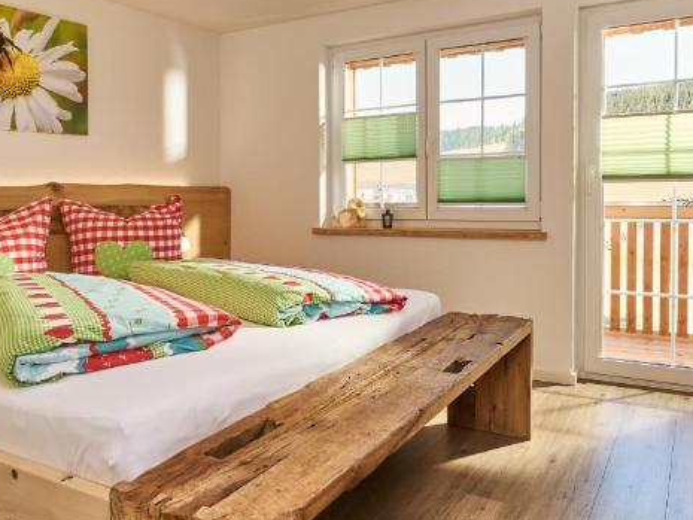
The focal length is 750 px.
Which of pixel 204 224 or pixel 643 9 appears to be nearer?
pixel 643 9

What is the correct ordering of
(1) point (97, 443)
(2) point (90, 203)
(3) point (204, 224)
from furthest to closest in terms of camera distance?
(3) point (204, 224) → (2) point (90, 203) → (1) point (97, 443)

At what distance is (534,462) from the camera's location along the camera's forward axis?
2.75m

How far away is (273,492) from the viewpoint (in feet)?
4.26

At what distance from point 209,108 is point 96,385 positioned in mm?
3349

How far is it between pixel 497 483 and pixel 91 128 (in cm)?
264

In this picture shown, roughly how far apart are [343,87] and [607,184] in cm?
163

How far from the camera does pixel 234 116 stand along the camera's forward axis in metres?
4.78

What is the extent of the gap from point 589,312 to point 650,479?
1.45 meters

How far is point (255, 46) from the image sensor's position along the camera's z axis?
4715 mm

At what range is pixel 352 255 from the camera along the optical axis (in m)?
4.43

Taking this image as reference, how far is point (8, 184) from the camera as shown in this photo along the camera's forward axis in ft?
11.2

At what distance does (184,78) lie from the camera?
4.50 m

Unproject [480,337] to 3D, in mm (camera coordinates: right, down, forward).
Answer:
(490, 292, 2768)

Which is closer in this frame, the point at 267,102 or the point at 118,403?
the point at 118,403

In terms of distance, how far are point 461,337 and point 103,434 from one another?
1.62m

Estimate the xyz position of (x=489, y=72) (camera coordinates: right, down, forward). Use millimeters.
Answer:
(751, -976, 4153)

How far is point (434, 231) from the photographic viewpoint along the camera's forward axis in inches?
164

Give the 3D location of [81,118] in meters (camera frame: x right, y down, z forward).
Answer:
(-1.32, -0.69, 3.77)

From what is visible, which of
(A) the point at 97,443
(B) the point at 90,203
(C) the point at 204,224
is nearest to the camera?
(A) the point at 97,443

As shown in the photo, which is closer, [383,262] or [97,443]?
[97,443]

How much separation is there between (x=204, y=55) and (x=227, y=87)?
0.23 metres

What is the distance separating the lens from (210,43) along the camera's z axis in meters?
4.73
